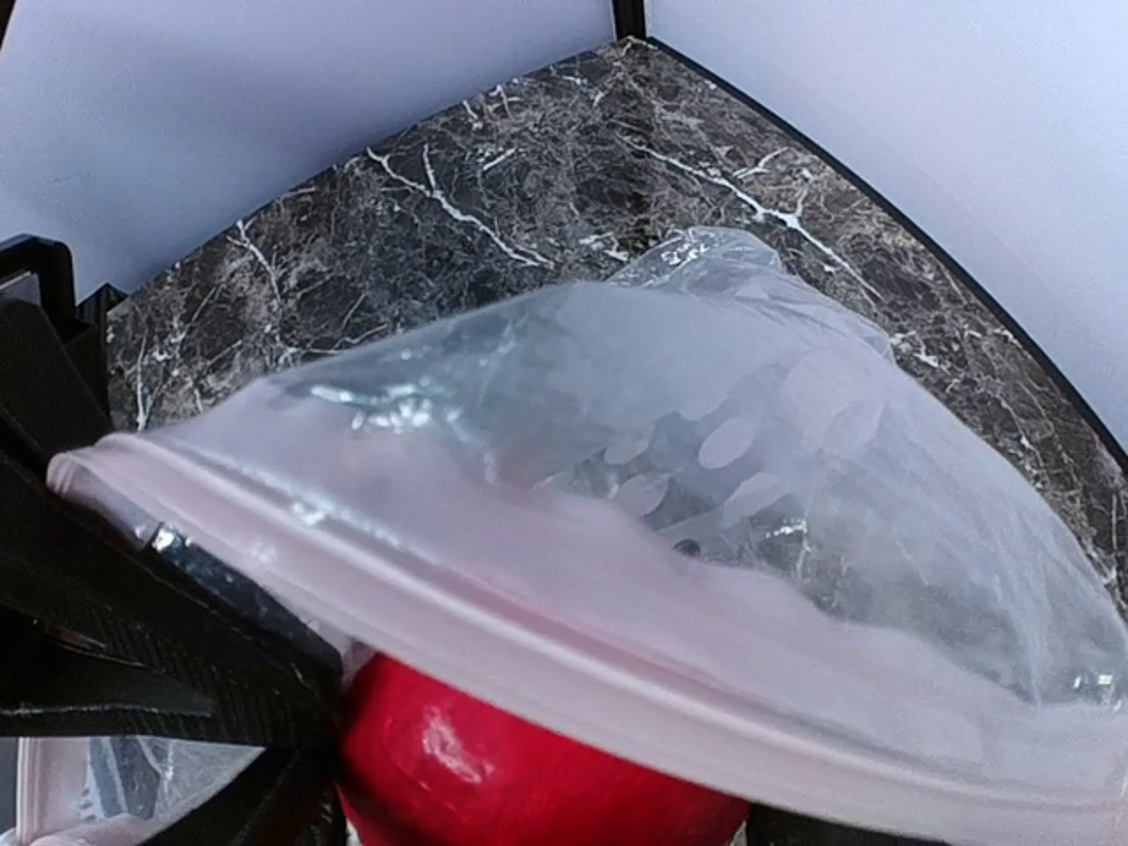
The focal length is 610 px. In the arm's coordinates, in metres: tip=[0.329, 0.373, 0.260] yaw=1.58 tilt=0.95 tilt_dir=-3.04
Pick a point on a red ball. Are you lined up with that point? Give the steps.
Red ball: at (513, 778)
Spot straight below the gripper: (550, 730)
Gap right in the image ≈ 0.001 m
Gap up in the image ≈ -0.006 m
Image right, in the arm's axes = (cos(yaw), sin(yaw)) = (cos(1.58), sin(1.58)) = (-0.009, 1.000)
Image up, in the arm's axes = (-sin(yaw), cos(yaw)) = (-1.000, -0.009)
Move = gap right · image right + gap up · image up = 0.001 · (-0.009, 1.000) + (-0.006) · (-1.000, -0.009) = (0.006, 0.001) m
Goal = tip + move = (0.329, 0.373) + (0.006, 0.001) = (0.335, 0.374) m
Distance to move = √(0.006² + 0.001²) = 0.006 m
Lined up (within 0.02 m)? 0.006 < 0.02, so yes
